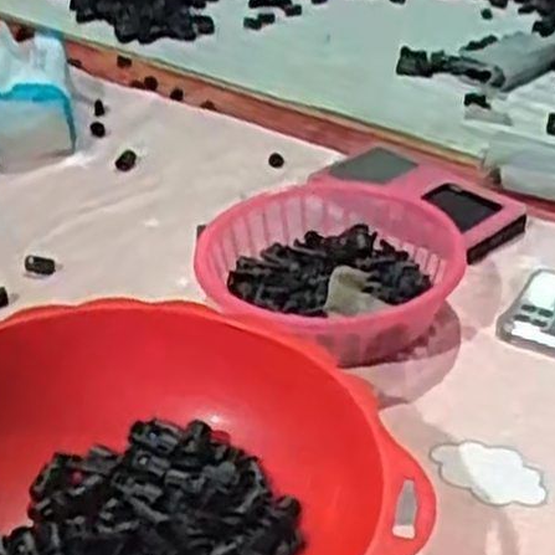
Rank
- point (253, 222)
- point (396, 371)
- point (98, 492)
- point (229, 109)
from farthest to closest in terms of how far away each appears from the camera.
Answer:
1. point (229, 109)
2. point (253, 222)
3. point (396, 371)
4. point (98, 492)

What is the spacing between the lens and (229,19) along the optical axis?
1148 mm

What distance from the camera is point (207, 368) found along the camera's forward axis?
0.518 metres

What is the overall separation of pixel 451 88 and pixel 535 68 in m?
0.097

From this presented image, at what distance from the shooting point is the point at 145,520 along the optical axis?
1.497 feet

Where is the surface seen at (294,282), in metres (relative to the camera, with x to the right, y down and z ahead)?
(0.012, 0.004, 0.660)

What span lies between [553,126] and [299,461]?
0.512 metres

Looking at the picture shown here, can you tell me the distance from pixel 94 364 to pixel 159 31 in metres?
0.706

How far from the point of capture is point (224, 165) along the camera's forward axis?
0.828 meters

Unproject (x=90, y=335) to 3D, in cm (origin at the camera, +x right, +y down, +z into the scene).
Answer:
(-9.7, 3.1, 52.4)

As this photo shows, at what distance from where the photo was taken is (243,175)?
82.0 cm

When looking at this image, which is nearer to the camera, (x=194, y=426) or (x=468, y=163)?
(x=194, y=426)

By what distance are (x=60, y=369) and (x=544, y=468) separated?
0.262 meters

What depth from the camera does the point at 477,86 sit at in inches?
37.83

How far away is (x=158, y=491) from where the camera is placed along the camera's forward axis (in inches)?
19.02

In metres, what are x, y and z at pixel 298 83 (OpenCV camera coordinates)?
(0.023, -0.203, 1.075)

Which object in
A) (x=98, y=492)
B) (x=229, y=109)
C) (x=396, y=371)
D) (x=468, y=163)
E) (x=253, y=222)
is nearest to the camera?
(x=98, y=492)

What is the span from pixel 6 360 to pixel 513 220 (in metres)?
0.386

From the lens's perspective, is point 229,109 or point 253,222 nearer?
point 253,222

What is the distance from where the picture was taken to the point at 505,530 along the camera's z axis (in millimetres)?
485

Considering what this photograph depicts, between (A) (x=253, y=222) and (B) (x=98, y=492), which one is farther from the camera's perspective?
(A) (x=253, y=222)

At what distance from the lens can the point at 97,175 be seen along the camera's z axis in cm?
84.5

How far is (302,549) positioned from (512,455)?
0.474ft
